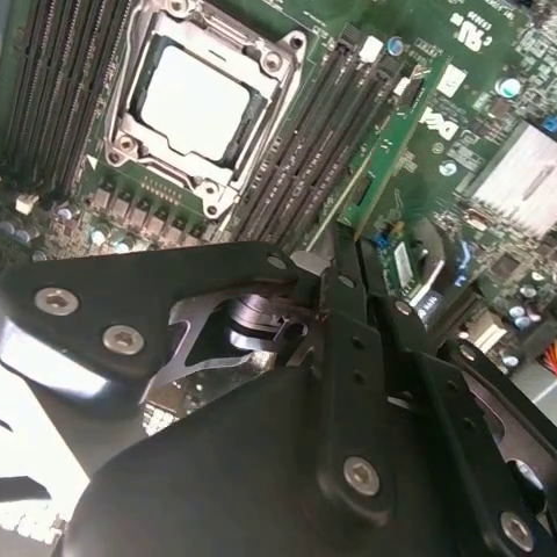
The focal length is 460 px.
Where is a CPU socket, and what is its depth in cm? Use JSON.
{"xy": [203, 92], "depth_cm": 21.1}
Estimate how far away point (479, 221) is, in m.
0.24
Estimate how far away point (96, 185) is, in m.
0.24
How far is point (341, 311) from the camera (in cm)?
11.0
